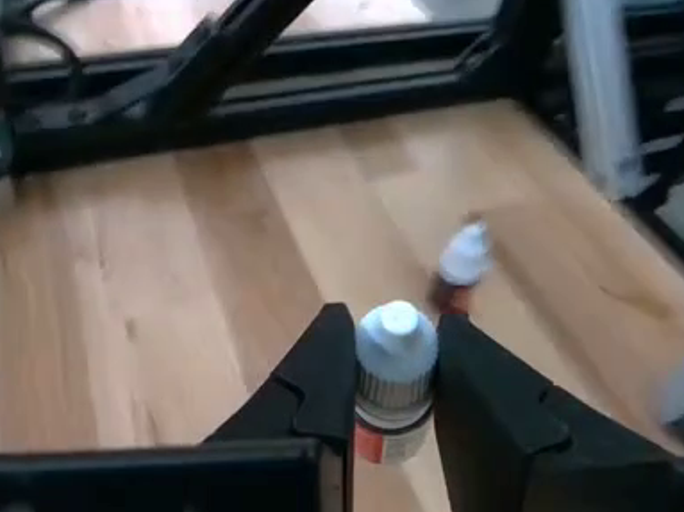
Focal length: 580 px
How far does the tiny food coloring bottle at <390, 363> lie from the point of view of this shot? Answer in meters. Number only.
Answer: 0.090
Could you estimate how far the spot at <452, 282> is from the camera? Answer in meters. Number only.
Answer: 0.237
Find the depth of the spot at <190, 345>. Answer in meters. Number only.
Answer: 0.230
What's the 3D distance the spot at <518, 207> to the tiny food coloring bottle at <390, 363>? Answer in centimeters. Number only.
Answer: 23.4
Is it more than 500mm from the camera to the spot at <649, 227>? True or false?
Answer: False.
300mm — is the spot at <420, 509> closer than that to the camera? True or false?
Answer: True.
